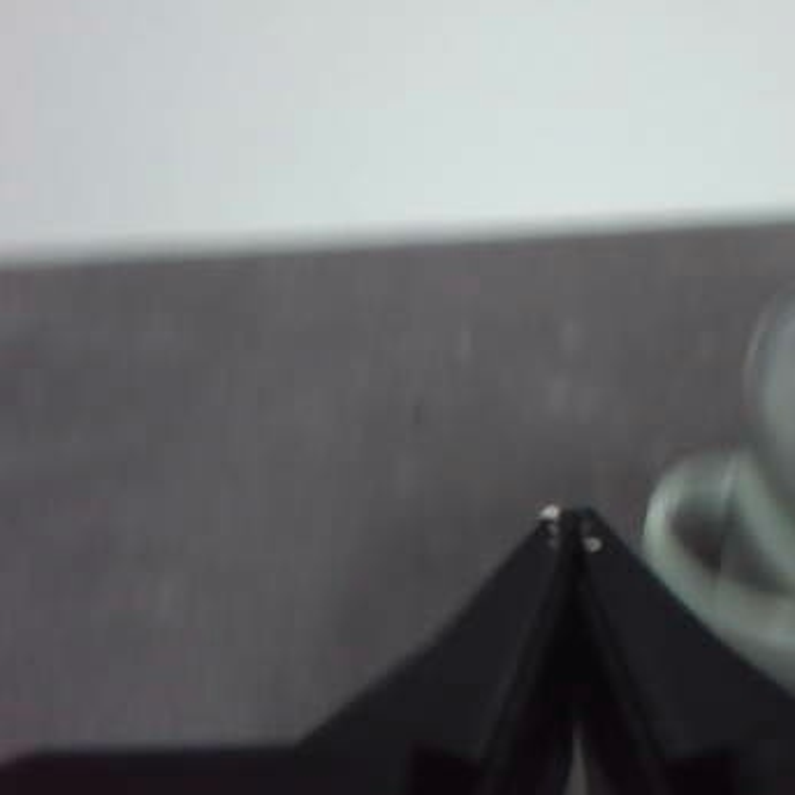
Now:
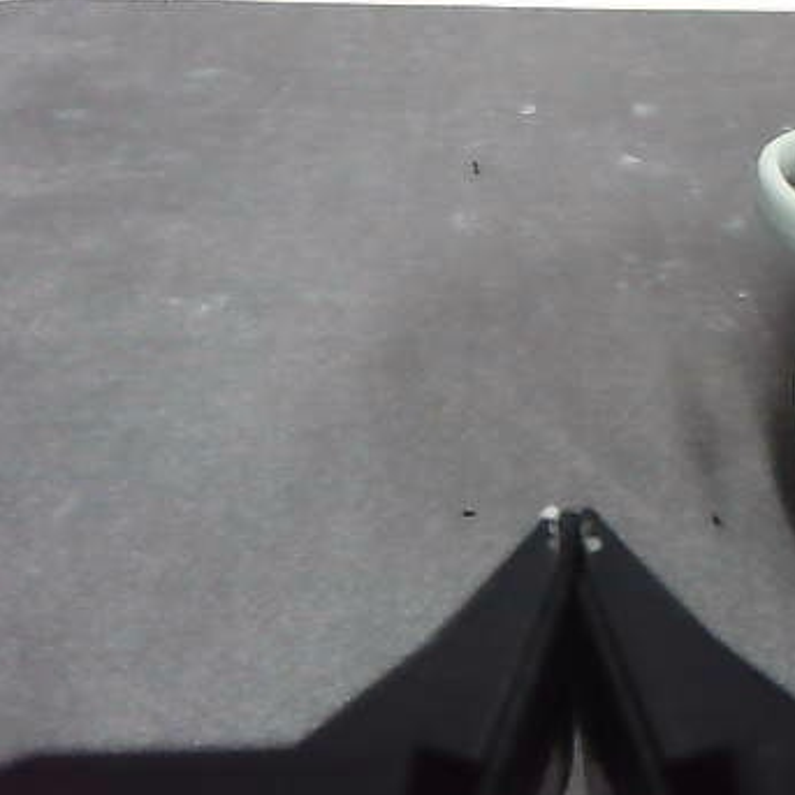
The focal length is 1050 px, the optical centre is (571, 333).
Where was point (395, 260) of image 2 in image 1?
[345, 522]
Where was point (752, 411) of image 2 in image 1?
hidden
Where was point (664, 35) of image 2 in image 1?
[587, 257]
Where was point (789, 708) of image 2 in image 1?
on the gripper
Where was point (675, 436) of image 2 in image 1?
hidden
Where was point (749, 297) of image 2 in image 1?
hidden
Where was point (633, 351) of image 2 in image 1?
hidden
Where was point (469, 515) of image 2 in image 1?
out of view
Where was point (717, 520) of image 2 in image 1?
hidden
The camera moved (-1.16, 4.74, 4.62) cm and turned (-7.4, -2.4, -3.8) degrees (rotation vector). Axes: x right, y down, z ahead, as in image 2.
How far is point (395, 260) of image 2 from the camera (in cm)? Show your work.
Match in image 1: (345, 522)
Lens distortion: small
With the camera's turn undone = (345, 522) rotated by (7.4, 2.4, 3.8) degrees = (386, 370)
Shift in y = 370 - 260 = 110 px
Pixels from centre = 370 - 333 = 37 px
Depth = (focal length · move down - pixels from centre · move ahead) / shift = (1050 · 4.74 - 37 · 4.62) / 110 = (4977 - 170.94) / 110 = 4806.06 / 110 = 43.7 cm
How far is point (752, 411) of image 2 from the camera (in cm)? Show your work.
Match in image 1: hidden, so can't triangulate
Depth ≈ 35.8 cm
